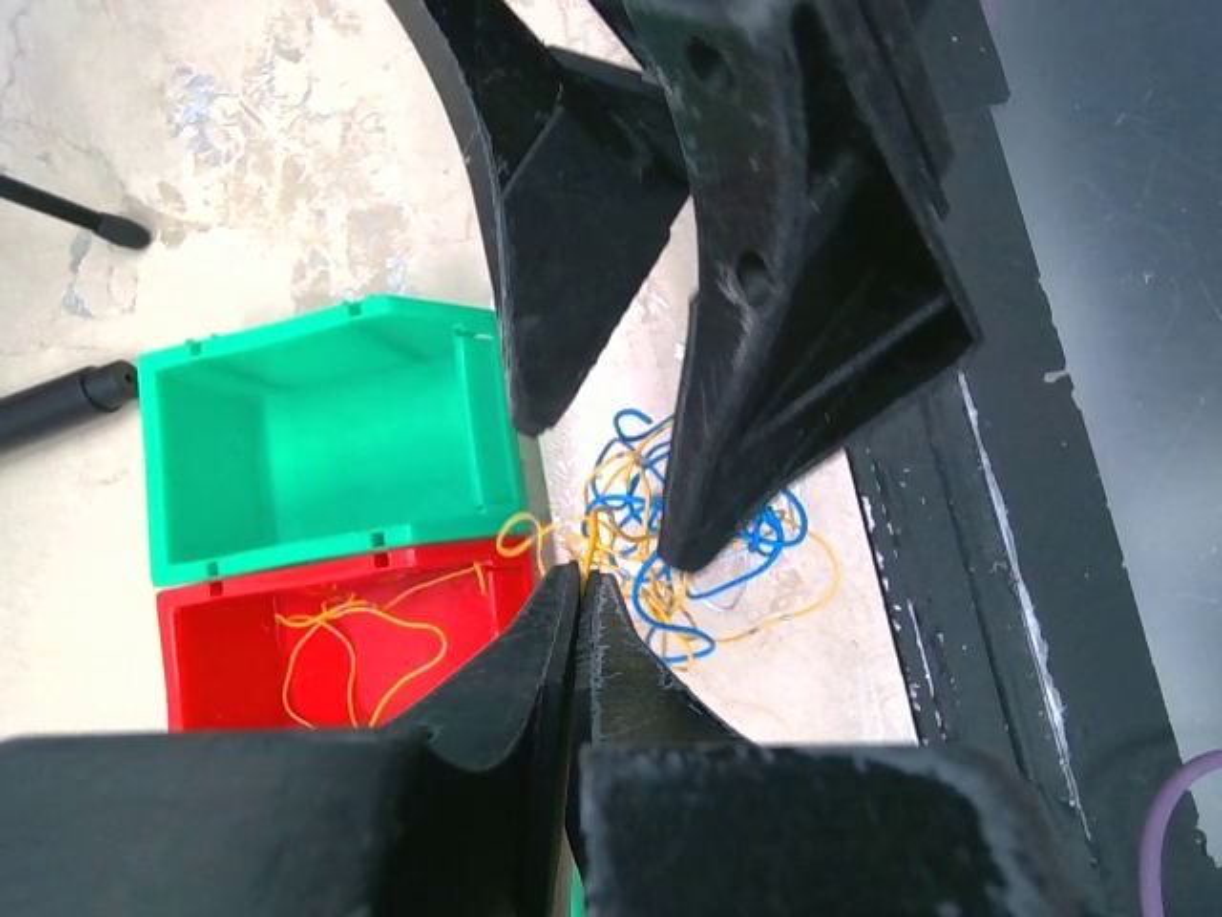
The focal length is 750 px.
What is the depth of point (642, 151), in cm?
18.2
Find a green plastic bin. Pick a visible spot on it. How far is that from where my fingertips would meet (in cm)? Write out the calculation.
Where the fingertips would meet: pixel (581, 587), depth ≈ 14.8 cm
Green plastic bin: pixel (340, 430), depth ≈ 43.6 cm
Ahead = object depth - fingertip depth = 43.6 - 14.8 = 28.8 cm
Right of the fingertips ≈ -15.8 cm
Down from the fingertips ≈ -4.4 cm
Distance = sqrt(ahead^2 + right^2 + down^2) = sqrt(28.8^2 + (-15.8)^2 + (-4.4)^2) = 33.1 cm
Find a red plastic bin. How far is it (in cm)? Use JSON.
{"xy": [226, 648], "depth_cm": 38.6}
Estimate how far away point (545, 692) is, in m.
0.086
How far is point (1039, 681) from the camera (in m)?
0.355
